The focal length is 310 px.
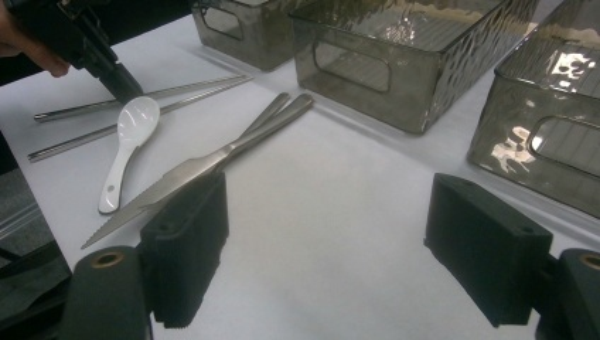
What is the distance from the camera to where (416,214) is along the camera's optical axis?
0.704 ft

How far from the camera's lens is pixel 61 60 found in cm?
28.5

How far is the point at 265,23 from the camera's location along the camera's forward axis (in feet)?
1.093

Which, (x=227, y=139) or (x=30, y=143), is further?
(x=30, y=143)

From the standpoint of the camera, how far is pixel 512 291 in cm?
7.0

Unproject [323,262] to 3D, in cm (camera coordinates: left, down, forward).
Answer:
(-1.5, 5.9, 19.6)

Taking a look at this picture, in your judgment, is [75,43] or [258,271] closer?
[258,271]

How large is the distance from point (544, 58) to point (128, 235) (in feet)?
1.350

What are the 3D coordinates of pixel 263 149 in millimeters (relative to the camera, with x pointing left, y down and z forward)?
(32, -18, 277)

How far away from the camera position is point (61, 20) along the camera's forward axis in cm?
26.2

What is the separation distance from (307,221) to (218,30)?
29.3 centimetres

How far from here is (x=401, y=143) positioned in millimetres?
265

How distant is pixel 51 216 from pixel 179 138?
120 millimetres

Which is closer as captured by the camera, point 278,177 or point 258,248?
point 258,248

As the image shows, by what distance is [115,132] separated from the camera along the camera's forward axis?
318 mm

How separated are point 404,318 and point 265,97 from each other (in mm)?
250

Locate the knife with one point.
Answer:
(191, 173)

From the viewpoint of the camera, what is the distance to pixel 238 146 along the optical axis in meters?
0.268
